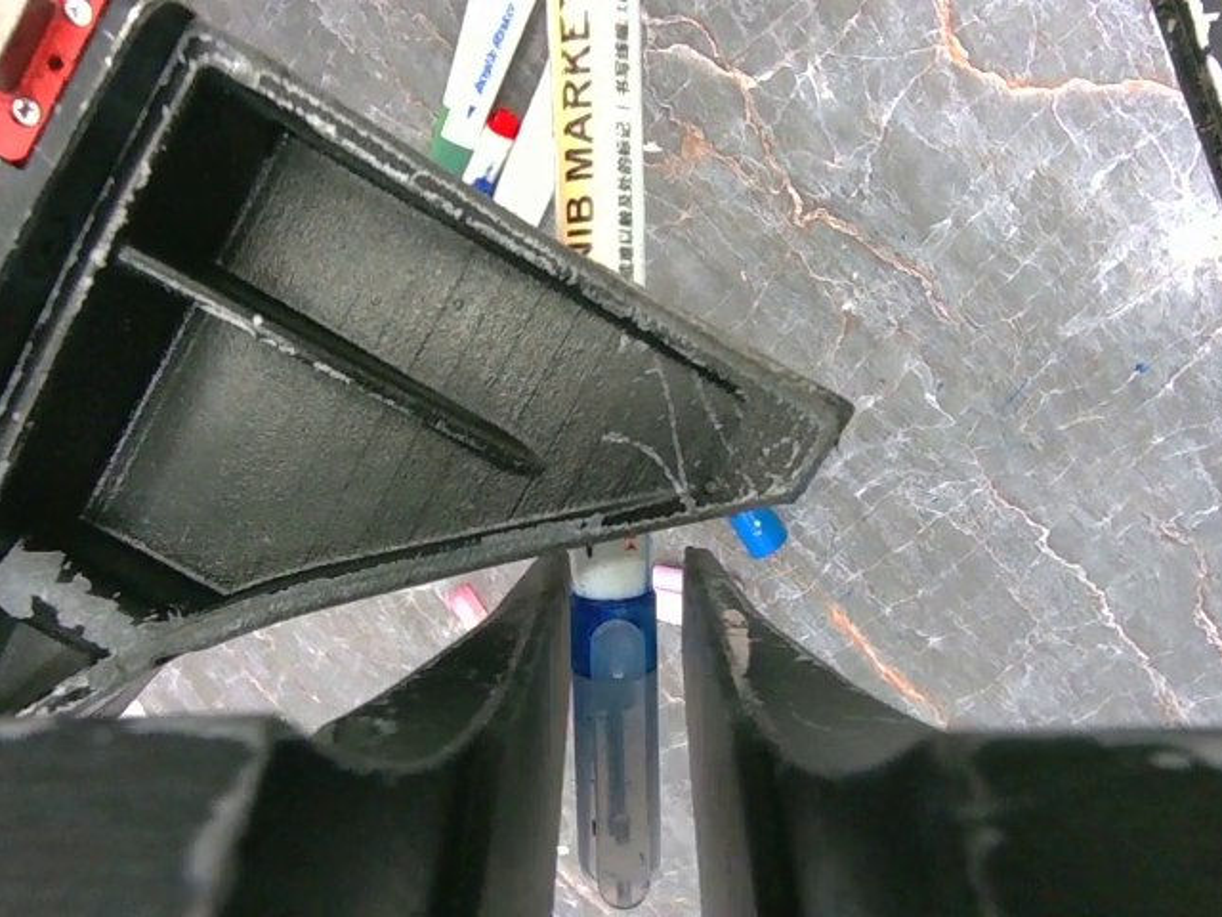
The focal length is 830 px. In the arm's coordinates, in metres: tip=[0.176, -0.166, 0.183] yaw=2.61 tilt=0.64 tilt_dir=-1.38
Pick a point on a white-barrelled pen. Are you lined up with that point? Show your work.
White-barrelled pen: at (608, 568)
Going straight down, the gripper lands at: (847, 334)
Gap right in the picture ≈ 0.008 m (measured parallel to the ground, though from here the point appears left of the landing spot)
Gap up in the picture ≈ 0.013 m (measured parallel to the ground, though from here the point appears below the landing spot)
Picture right, in the arm's axes = (cos(yaw), sin(yaw)) = (cos(2.61), sin(2.61)) = (-0.862, 0.507)
Picture up, in the arm's axes = (-sin(yaw), cos(yaw)) = (-0.507, -0.862)
Move = gap right × picture right + gap up × picture up = 0.008 × (-0.862, 0.507) + 0.013 × (-0.507, -0.862) = (-0.013, -0.007) m
Target = tip + move = (0.176, -0.166) + (-0.013, -0.007) = (0.163, -0.173) m
Distance to move = √((-0.013)² + (-0.007)²) = 0.015 m
Lined up (within 0.02 m)? 0.015 < 0.02, so yes
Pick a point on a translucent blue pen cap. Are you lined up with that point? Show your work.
Translucent blue pen cap: at (615, 707)
Going straight down, the gripper lands at: (847, 334)
Gap right in the picture ≈ 0.011 m (measured parallel to the ground, though from here the point appears left of the landing spot)
Gap up in the picture ≈ -0.010 m
Picture right, in the arm's axes = (cos(yaw), sin(yaw)) = (cos(2.61), sin(2.61)) = (-0.862, 0.507)
Picture up, in the arm's axes = (-sin(yaw), cos(yaw)) = (-0.507, -0.862)
Move = gap right × picture right + gap up × picture up = 0.011 × (-0.862, 0.507) + (-0.010) × (-0.507, -0.862) = (-0.004, 0.014) m
Target = tip + move = (0.176, -0.166) + (-0.004, 0.014) = (0.172, -0.152) m
Distance to move = √((-0.004)² + 0.014²) = 0.015 m
Lined up (within 0.02 m)? 0.015 < 0.02, so yes
